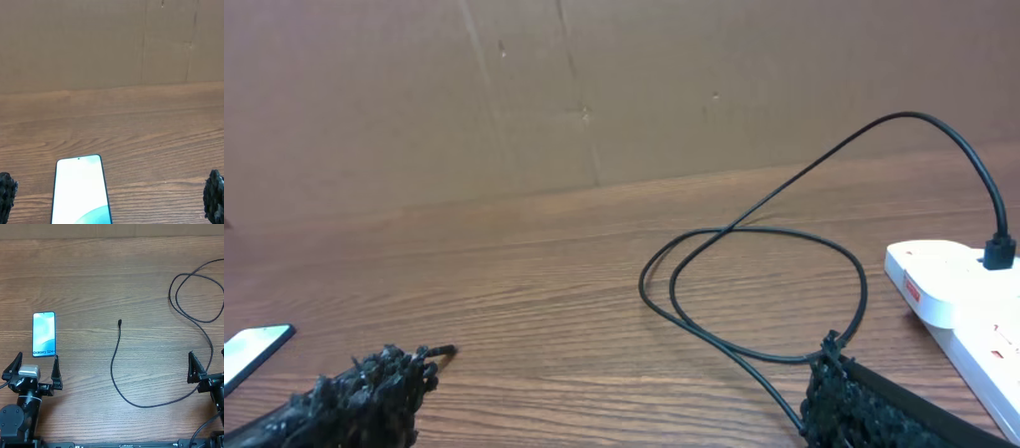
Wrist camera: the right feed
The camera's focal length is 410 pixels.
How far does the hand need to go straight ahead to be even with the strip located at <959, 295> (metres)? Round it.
0.14 m

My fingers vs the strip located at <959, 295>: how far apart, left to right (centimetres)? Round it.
Right 22 cm

